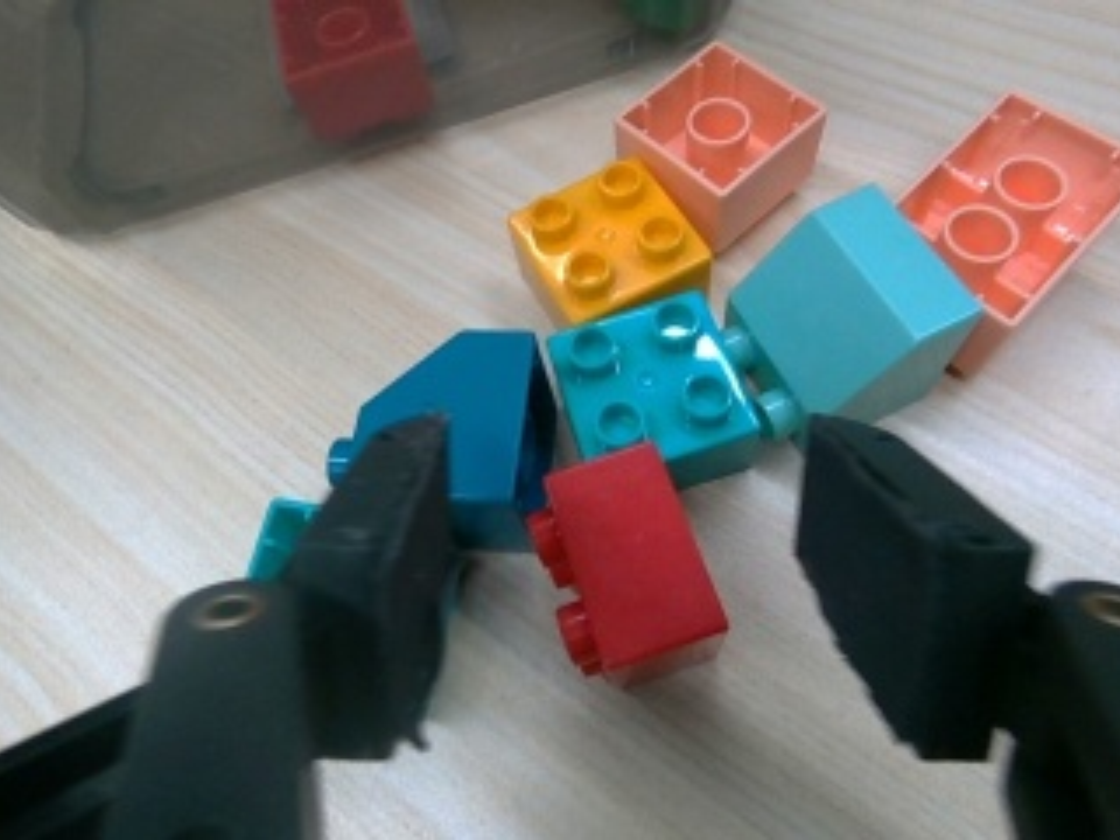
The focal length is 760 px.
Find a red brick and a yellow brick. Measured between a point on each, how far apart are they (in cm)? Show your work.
Red brick: at (348, 61), depth ~ 16.8 cm
Yellow brick: at (610, 239), depth ~ 15.5 cm
Gap across the image ~ 7.2 cm
Depth gap = 16.8 - 15.5 = 1.3 cm
Distance = sqrt(gap across the image**2 + depth gap**2) = sqrt(7.2**2 + 1.3**2) = 7.3 cm
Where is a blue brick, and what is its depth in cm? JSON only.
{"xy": [460, 411], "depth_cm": 12.9}
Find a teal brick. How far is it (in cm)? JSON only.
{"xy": [656, 383], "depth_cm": 13.9}
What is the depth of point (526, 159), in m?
0.191
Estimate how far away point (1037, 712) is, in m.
0.065
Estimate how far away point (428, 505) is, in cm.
8.4
